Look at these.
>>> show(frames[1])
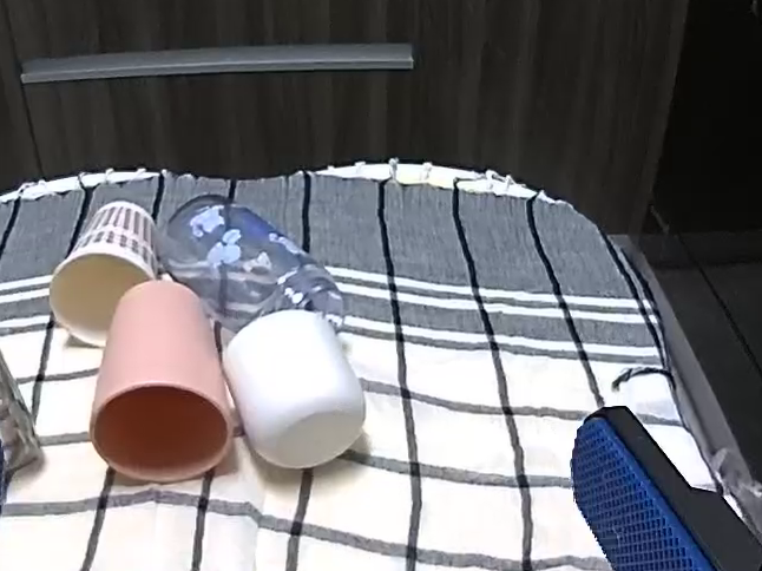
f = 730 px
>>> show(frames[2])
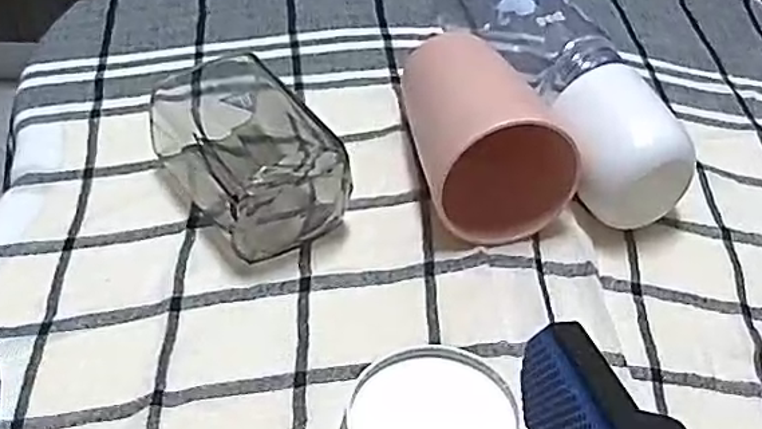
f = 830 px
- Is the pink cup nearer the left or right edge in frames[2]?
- Right.
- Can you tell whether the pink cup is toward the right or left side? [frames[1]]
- Left.
